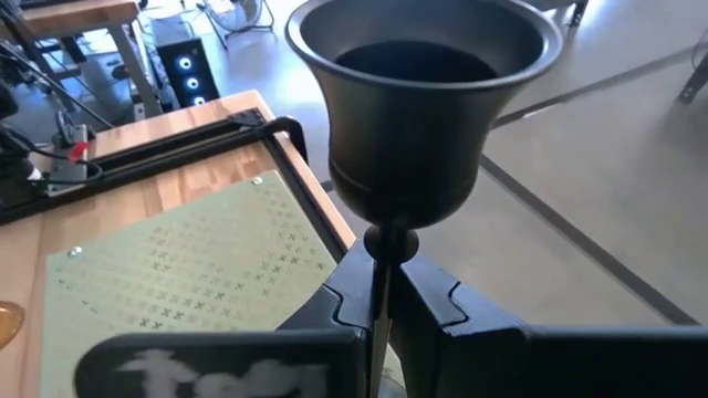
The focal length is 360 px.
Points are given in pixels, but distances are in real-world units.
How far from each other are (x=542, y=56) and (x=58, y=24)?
160.6 centimetres

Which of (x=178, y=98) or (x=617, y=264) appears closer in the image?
(x=617, y=264)

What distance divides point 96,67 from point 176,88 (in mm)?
906

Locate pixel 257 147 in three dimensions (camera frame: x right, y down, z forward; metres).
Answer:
(-0.168, -0.088, 0.633)

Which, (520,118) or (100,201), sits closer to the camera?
(100,201)

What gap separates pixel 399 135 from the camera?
68 millimetres

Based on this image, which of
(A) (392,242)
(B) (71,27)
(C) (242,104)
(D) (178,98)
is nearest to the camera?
(A) (392,242)

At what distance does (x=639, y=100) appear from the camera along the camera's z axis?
87.54 inches

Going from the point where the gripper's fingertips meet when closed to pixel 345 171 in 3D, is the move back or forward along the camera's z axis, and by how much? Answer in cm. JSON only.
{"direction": "back", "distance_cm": 2.7}

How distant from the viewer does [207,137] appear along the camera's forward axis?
2.125 feet

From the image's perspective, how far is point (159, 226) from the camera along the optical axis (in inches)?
13.14

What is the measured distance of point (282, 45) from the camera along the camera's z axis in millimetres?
3041

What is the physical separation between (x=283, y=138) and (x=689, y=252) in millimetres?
1719

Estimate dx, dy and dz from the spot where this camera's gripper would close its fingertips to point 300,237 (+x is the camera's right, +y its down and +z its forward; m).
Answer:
(-0.057, 0.016, 0.209)

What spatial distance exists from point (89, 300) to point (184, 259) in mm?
75

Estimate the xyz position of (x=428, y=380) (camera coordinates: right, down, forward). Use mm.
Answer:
(15, 35, 69)

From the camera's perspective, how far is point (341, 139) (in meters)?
0.078

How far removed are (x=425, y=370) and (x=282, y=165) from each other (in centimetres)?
54.3

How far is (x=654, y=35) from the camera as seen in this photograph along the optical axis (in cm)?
282.1

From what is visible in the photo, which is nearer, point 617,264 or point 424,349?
point 424,349

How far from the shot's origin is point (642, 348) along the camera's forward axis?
1.36 inches

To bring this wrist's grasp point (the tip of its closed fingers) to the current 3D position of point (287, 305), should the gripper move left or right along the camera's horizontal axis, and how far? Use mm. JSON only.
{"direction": "left", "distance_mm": 60}

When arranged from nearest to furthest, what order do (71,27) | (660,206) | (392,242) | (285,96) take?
1. (392,242)
2. (71,27)
3. (660,206)
4. (285,96)

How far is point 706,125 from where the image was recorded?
6.599ft

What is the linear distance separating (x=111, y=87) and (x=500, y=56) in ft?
8.953

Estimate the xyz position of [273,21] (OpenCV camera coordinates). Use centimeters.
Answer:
(-71.8, -160.8, 327.1)

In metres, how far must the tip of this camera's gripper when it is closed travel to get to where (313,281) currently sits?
0.188
